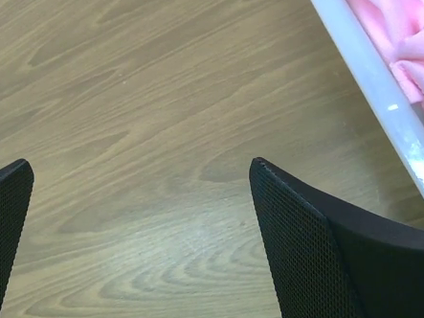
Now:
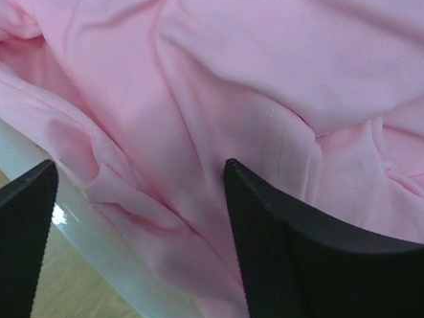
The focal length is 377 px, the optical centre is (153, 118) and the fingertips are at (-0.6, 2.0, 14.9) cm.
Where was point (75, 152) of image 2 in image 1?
[403, 11]
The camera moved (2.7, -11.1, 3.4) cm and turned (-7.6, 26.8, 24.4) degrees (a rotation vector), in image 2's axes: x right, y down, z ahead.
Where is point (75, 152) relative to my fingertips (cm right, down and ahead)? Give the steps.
In image 1: (403, 11)
Lens distortion: small
Corrected for the turn = (403, 11) rotated by (7.6, -26.8, -24.4) degrees = (142, -77)
Parallax in y = -77 − 152 = -229 px
Pixels from centre = -77 − 118 = -195 px
Depth = (focal length × move down − pixels from centre × move ahead) / parallax = (377 × (-11.1) − (-195) × 3.4) / (-229) = (-4184.7 − (-663)) / (-229) = -3521.7 / (-229) = 15.4 cm
Right of the camera = (x − centre x) × depth / focal length = (75 − 153) × 15.4 / 377 = -3.2 cm
Down from the camera = (y − centre y) × depth / focal length = (152 − 118) × 15.4 / 377 = 1.4 cm
From the fingertips = (right, down, depth) − fingertips = (-3.2, 1.4, 15.4) − (-0.6, 2.0, 14.9) = (-2.6, -0.6, 0.5) cm
Would the fingertips close on that exact spot? maybe
